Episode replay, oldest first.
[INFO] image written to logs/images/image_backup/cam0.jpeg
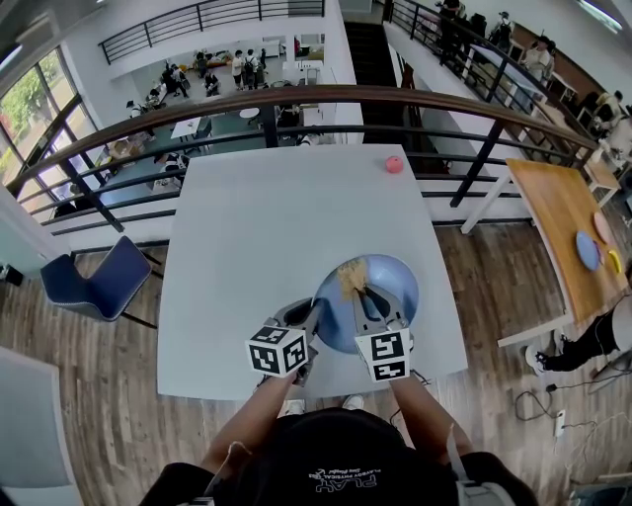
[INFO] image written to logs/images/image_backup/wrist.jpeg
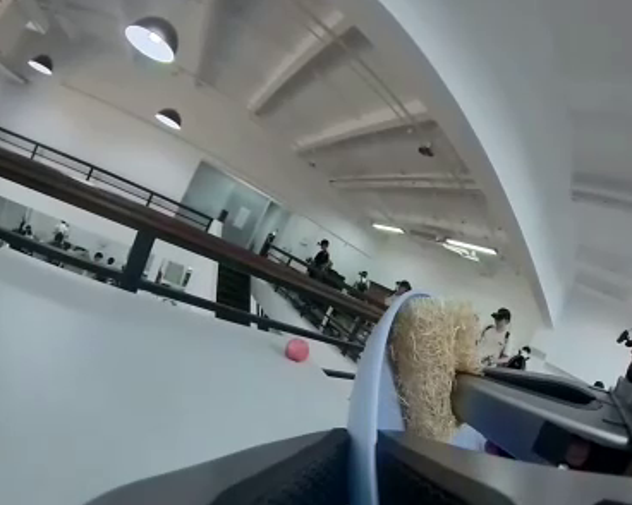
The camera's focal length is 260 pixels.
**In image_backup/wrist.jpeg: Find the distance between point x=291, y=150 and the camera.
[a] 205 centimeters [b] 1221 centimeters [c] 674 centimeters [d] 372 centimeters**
[c] 674 centimeters

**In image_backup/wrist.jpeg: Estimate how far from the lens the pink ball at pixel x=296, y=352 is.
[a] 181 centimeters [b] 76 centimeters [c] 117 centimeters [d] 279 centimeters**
[b] 76 centimeters

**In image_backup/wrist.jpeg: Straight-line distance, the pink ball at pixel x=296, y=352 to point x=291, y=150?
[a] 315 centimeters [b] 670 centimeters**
[b] 670 centimeters

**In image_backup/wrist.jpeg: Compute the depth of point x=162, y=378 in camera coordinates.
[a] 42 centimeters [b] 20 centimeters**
[a] 42 centimeters

